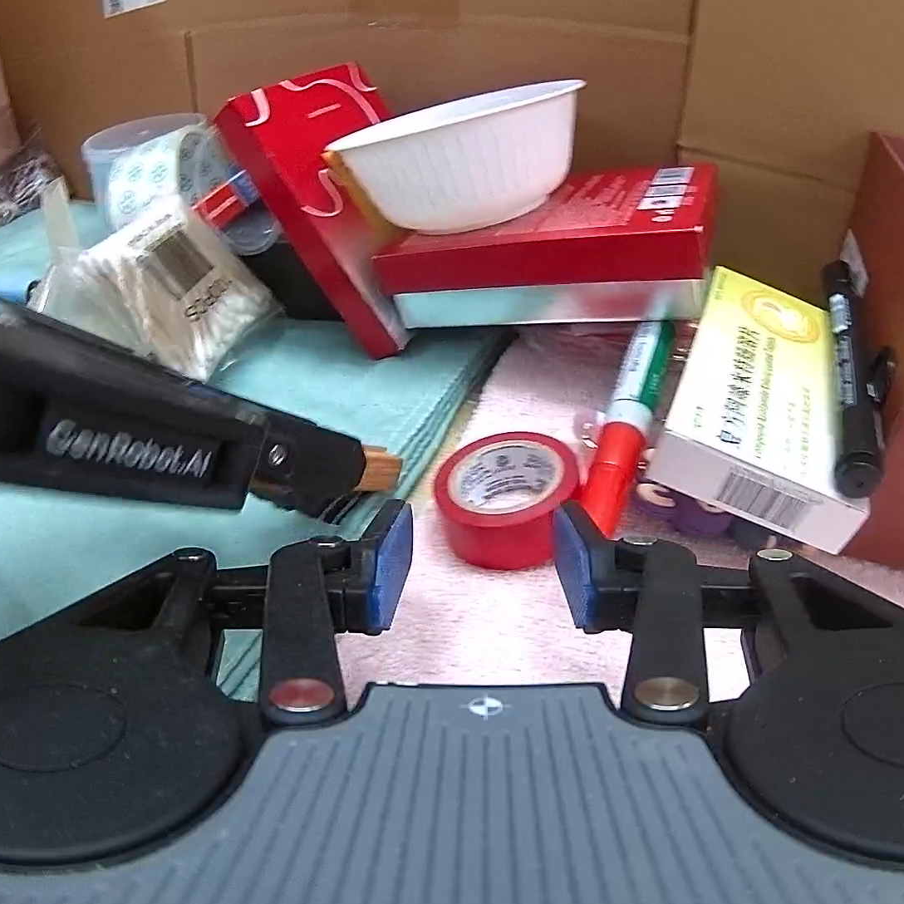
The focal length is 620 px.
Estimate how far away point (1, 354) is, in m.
0.065
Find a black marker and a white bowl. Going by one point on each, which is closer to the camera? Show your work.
Black marker: at (857, 469), depth: about 14.6 cm
White bowl: at (474, 161), depth: about 22.8 cm
Compare the depths: 14.6 < 22.8
Closer to the camera: black marker
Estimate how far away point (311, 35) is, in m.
0.347
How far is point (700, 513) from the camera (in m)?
0.184
